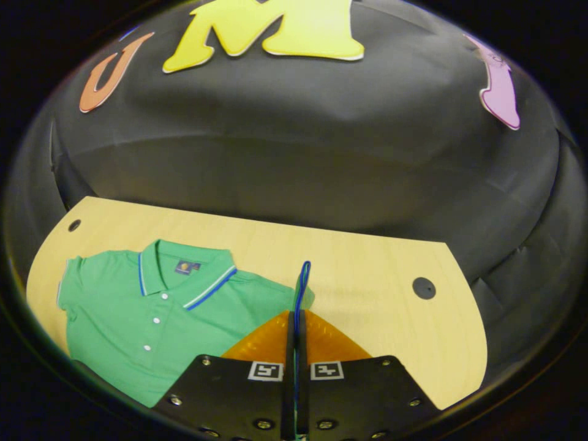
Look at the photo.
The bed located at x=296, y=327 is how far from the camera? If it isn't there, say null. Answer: null
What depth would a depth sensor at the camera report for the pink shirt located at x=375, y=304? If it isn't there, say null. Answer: null
